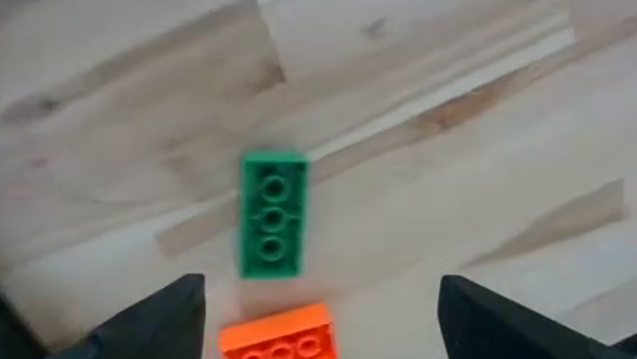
Estimate how far the spot at pixel (416, 262) lies from the spot at pixel (570, 266) in the physical scene. Use cm.
=> roughly 11.1 cm
Distance of the spot at pixel (368, 332) from the lens (cm)?
=> That's 30.2 cm.
Which sits in front relative to the camera, the spot at pixel (570, 266) or the spot at pixel (460, 78)?
=> It looks like the spot at pixel (460, 78) is nearer.
What is the distance between the camera and the spot at pixel (257, 338) (cm)?
=> Estimated at 26.6 cm.
Distance of the spot at pixel (416, 262) from camera < 10 cm?
=> no
The spot at pixel (460, 78) to the spot at pixel (257, 338), how far (cm)?
=> About 17.8 cm, straight-line.
How far into the scene is the spot at pixel (349, 269), counting from the camera (cm)?
=> It's roughly 28.4 cm from the lens.
At what distance from the camera does the spot at pixel (437, 83) appear (cm)?
=> Looks like 26.1 cm.
